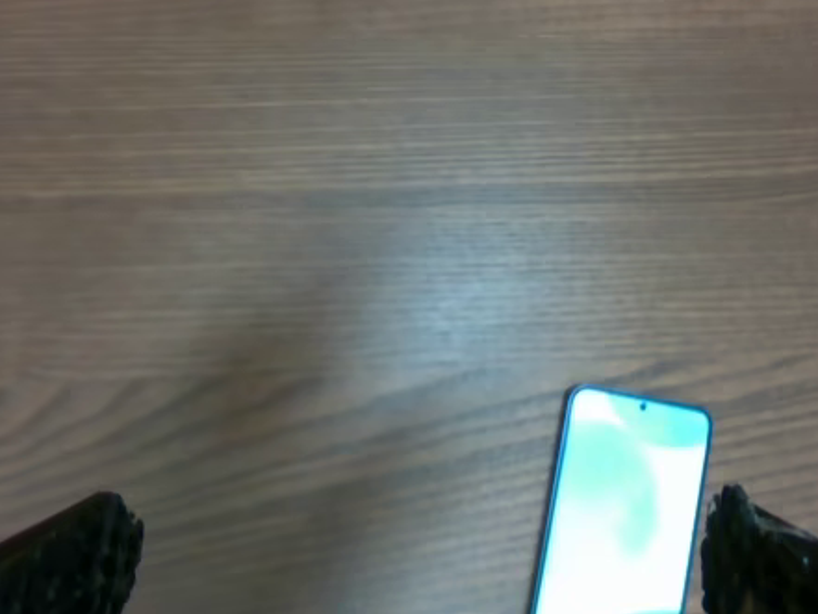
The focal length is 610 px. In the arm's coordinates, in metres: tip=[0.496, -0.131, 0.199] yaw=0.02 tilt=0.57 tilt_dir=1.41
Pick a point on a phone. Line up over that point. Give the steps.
Phone: at (635, 442)
Going straight down, the gripper lands at: (378, 423)
Offset right in the picture ≈ 0.127 m
Offset up in the picture ≈ -0.009 m
Picture right, in the arm's axes = (cos(yaw), sin(yaw)) = (cos(0.02), sin(0.02)) = (1.000, 0.020)
Picture up, in the arm's axes = (-sin(yaw), cos(yaw)) = (-0.020, 1.000)
Move = offset right · picture right + offset up · picture up = 0.127 · (1.000, 0.020) + (-0.009) · (-0.020, 1.000) = (0.127, -0.006) m
Target = tip + move = (0.496, -0.131) + (0.127, -0.006) = (0.623, -0.137) m
Length of the move = √(0.127² + (-0.006)²) = 0.127 m
Lined up before moving (within 0.02 m)? 0.127 ≥ 0.02, so no
